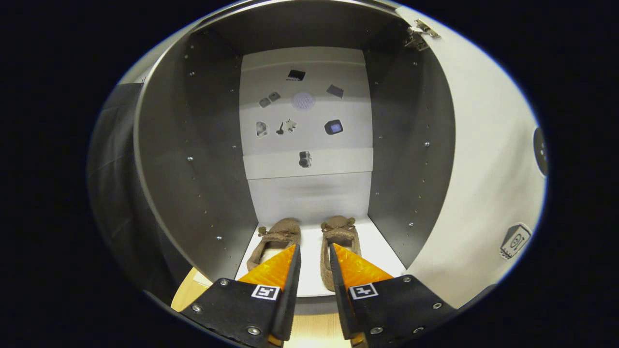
viewer distance to point <362, 256> - 29.1 cm.
nearest to cam (point <426, 185>|point <344, 189>) - Point <426, 185>.
depth order point <422, 84> vs point <204, 209> - farther - Point <204, 209>.
depth reading for point <223, 258> - 22.5 cm.
point <357, 83> z-depth - 34.0 cm.
